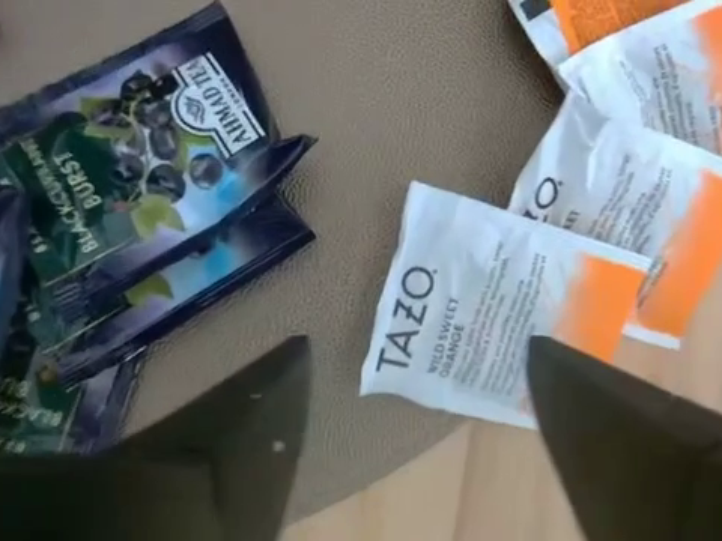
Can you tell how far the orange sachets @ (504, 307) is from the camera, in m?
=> 0.143
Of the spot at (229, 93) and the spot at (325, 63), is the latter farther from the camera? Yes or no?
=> yes
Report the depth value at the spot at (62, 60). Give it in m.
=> 0.139
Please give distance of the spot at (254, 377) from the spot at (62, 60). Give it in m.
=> 0.116
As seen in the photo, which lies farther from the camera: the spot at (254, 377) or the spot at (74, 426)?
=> spot at (74, 426)
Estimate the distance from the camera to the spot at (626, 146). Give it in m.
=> 0.142
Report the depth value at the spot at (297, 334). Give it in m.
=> 0.147
